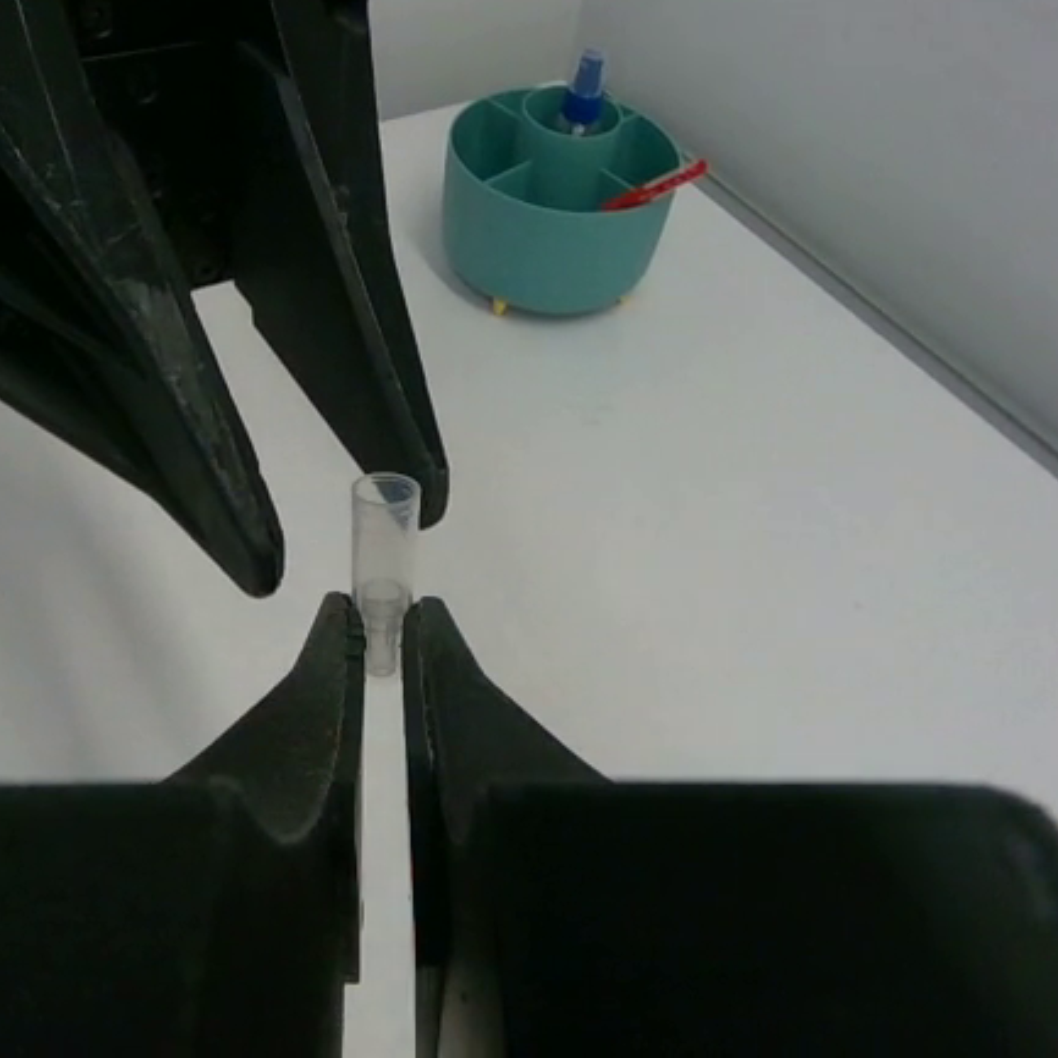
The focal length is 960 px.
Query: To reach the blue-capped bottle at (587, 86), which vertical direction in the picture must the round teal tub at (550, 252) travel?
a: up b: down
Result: a
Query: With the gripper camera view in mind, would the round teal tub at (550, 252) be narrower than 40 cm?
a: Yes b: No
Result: a
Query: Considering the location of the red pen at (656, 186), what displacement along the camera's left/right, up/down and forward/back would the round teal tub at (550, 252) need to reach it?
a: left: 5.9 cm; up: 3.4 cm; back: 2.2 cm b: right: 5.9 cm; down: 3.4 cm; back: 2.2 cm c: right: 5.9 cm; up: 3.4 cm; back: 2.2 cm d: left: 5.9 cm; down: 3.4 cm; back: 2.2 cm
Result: c
